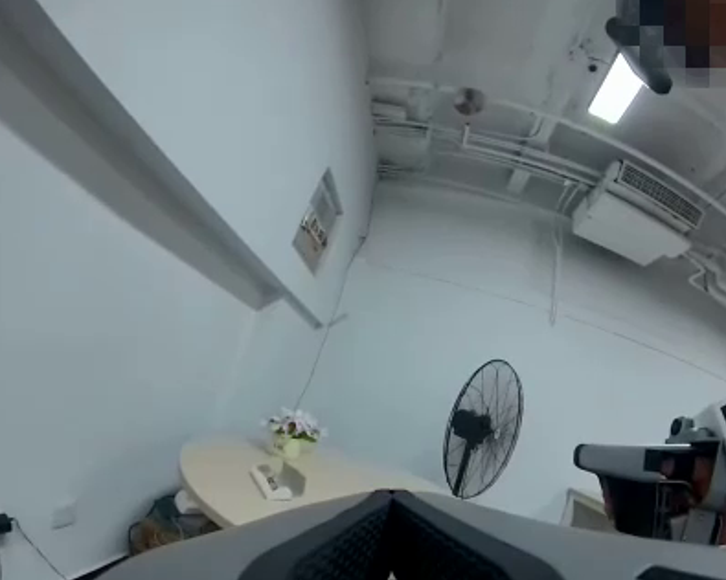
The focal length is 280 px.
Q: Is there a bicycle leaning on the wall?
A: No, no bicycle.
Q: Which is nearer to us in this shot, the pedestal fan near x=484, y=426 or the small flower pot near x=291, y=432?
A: The small flower pot
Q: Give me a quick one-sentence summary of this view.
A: A tilted wide-angle view of a white-walled room with a pale table holding flowers, a black fan, an AC unit near the ceiling, and some dark equipment at the right edge.
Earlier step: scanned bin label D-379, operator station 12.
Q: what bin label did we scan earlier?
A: D-379
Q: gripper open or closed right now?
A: I can't tell for sure, since only a dark grey, pointed part shows at the bottom edge.
